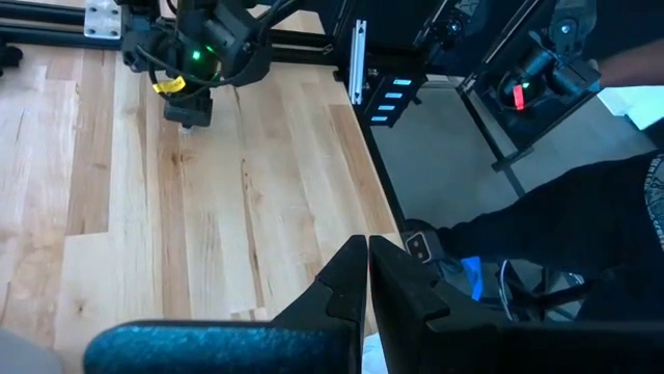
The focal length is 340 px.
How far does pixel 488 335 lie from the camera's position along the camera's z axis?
38 mm

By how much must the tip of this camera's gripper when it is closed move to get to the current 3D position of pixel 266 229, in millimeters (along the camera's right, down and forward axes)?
(-107, 37, 368)

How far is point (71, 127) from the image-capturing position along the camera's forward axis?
0.462 m

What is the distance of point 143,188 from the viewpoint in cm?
45.1

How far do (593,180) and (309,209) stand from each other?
26.22 inches

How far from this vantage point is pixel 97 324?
360 mm

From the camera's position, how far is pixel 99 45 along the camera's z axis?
534mm

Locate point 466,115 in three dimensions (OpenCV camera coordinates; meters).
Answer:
(0.848, -0.473, 2.149)

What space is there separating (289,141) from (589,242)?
0.714m

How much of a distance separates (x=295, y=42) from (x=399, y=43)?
25.8 cm

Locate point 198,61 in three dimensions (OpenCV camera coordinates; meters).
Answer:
(-0.168, -0.158, 0.413)

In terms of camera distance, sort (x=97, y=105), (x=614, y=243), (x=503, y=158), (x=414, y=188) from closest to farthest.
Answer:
(x=97, y=105) < (x=614, y=243) < (x=414, y=188) < (x=503, y=158)

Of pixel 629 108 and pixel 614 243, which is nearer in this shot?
pixel 614 243

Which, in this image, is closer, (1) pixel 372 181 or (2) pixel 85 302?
(2) pixel 85 302

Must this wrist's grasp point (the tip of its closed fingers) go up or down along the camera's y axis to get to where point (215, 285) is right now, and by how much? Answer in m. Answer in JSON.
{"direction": "down", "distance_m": 0.100}

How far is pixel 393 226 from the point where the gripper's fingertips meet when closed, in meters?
0.450

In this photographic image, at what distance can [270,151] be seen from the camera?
54.7 centimetres

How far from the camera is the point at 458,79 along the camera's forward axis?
7.420ft

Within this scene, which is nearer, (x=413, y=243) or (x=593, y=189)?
(x=413, y=243)

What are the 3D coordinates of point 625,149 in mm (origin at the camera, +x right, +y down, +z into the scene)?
(2279, -318, 2601)

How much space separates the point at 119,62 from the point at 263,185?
0.314 metres

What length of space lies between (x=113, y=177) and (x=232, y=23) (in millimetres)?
262

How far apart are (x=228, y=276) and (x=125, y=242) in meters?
0.132

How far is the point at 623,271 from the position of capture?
0.650 m

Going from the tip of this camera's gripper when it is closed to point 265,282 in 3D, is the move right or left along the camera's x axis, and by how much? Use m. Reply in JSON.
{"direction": "left", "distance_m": 0.101}

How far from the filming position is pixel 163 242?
424 mm

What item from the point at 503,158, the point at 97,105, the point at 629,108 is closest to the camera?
the point at 97,105
